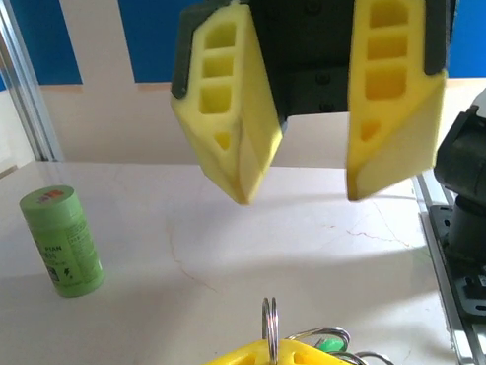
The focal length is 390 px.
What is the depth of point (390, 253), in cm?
43.5
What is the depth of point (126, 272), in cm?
43.3
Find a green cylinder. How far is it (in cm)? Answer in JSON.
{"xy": [52, 210], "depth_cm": 35.3}
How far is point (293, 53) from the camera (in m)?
0.158
